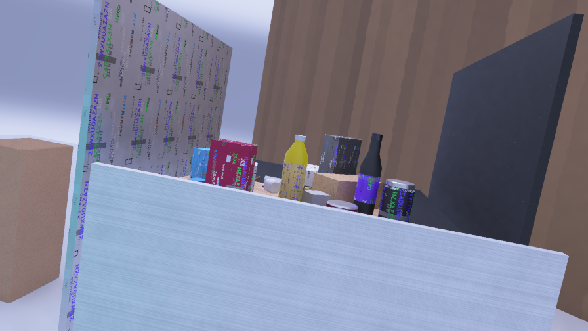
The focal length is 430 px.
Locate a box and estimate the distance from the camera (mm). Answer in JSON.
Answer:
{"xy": [231, 164], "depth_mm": 1026}

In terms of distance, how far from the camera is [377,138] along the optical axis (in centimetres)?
118.4

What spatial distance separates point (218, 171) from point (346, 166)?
539mm

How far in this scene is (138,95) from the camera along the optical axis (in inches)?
49.55

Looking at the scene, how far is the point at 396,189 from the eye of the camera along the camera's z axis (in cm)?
114.4

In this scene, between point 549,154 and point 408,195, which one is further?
point 408,195

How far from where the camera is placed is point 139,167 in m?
1.343

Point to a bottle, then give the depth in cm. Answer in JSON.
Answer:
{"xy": [294, 171], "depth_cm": 118.1}

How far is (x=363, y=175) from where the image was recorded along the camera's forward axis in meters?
1.189

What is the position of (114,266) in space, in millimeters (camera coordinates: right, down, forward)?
(-324, 182, 781)

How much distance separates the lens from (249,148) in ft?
3.327

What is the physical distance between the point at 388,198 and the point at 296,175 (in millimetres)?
256

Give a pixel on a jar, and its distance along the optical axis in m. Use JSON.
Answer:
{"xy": [397, 200], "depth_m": 1.143}

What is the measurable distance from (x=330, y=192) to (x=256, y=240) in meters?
0.543

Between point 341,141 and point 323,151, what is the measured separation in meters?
0.068

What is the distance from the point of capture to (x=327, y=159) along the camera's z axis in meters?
1.390

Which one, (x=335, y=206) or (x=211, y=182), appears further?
(x=335, y=206)

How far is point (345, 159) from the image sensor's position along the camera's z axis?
1.428 metres

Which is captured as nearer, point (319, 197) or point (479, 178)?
point (319, 197)

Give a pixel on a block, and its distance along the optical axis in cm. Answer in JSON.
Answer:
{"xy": [315, 198], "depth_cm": 119.9}

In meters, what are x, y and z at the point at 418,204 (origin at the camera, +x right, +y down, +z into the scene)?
(0.451, 0.141, 1.569)
